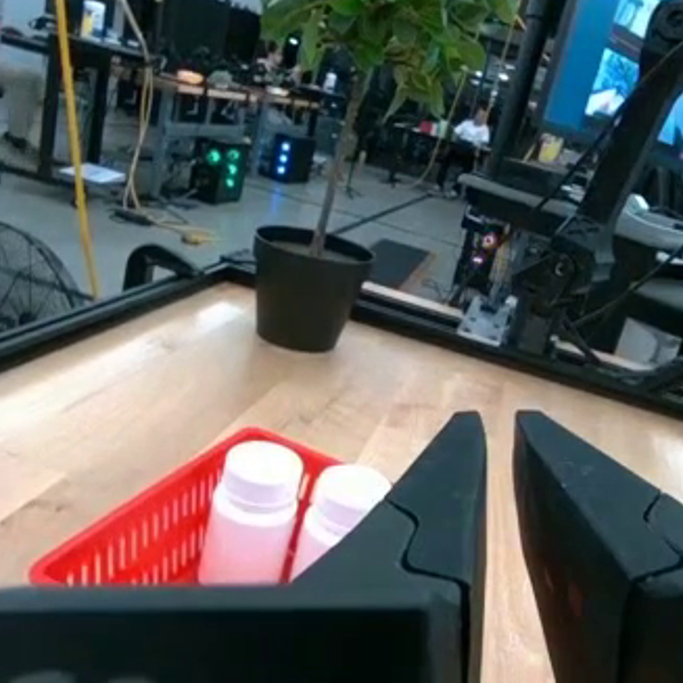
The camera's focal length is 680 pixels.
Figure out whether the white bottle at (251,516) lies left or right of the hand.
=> left
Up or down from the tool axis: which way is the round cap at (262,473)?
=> down
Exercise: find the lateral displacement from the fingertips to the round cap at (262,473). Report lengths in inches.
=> 3.4 left
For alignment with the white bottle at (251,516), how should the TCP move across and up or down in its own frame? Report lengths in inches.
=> 3.5 left and 5.1 down
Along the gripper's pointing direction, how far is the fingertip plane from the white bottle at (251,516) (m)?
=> 0.152
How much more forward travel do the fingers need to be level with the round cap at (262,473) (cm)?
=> 16.5
